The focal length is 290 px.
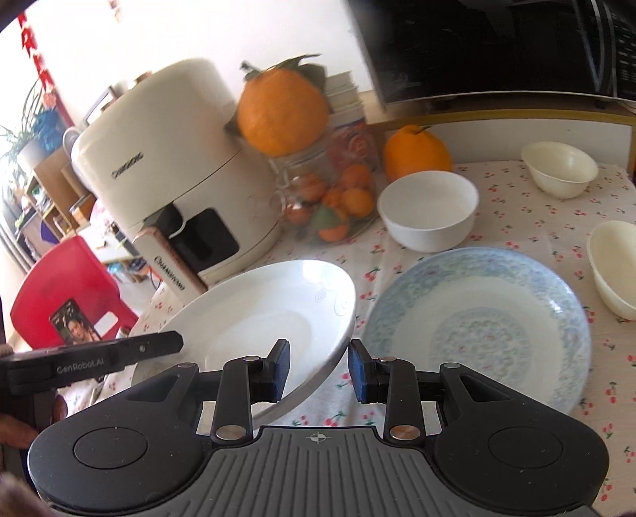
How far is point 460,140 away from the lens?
15.78 inches

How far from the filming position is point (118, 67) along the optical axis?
2.212 feet

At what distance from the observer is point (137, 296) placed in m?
1.233

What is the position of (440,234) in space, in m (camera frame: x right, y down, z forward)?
(0.117, -0.039, 0.268)

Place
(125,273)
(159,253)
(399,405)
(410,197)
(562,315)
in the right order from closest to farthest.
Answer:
1. (399,405)
2. (562,315)
3. (159,253)
4. (410,197)
5. (125,273)

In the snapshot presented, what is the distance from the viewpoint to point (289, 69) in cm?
26.2

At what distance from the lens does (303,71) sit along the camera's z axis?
0.907ft

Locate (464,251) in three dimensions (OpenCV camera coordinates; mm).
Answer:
(130, -20, 243)

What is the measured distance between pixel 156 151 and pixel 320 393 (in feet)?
1.011

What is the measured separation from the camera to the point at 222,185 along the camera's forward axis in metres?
0.335

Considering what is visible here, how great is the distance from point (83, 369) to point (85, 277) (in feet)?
1.450

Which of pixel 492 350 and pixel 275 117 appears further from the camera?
pixel 275 117

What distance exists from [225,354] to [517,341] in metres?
0.223

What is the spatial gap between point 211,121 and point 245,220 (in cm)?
13.6

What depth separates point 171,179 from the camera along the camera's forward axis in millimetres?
304

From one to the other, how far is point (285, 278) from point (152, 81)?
0.277 metres

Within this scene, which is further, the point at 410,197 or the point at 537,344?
the point at 410,197

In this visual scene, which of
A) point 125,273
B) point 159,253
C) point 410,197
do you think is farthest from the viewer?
point 125,273

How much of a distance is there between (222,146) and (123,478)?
354 mm

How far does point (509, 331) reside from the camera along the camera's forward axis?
0.205m

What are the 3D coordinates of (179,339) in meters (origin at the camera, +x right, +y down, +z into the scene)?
(-0.099, 0.046, 0.192)

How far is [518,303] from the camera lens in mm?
213

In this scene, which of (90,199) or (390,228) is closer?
(390,228)
